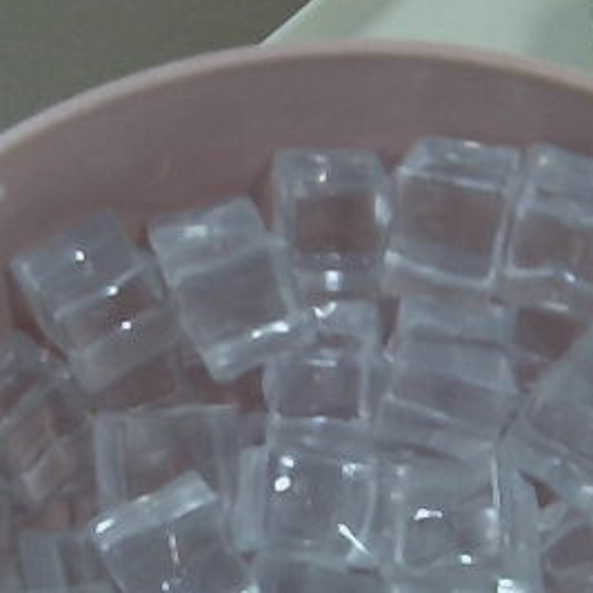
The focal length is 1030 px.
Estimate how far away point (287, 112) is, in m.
0.18
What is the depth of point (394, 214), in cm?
18.7
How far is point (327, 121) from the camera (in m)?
0.18
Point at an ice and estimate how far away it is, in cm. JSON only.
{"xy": [327, 189], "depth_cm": 18.9}
